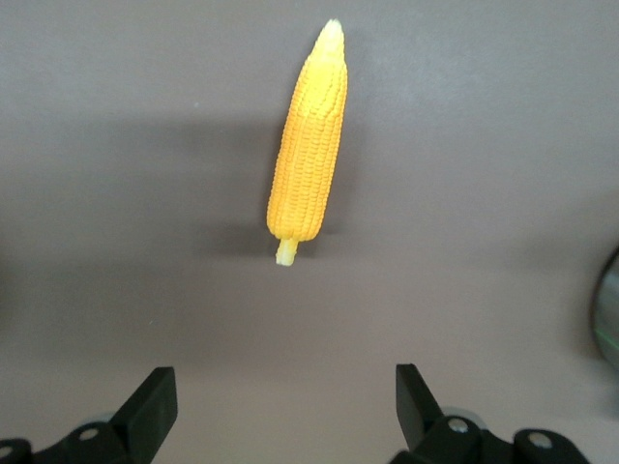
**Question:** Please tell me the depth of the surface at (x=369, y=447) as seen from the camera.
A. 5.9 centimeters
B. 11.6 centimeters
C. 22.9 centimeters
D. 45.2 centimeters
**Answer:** D

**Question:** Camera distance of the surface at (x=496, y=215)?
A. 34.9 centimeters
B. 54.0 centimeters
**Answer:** A

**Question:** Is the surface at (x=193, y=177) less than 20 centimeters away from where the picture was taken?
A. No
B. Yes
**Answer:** A

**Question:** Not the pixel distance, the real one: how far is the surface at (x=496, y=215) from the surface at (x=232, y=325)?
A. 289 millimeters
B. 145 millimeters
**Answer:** A

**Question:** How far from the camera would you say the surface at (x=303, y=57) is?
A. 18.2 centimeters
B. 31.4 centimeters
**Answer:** B

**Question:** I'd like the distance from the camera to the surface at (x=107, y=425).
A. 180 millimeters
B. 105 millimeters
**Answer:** B

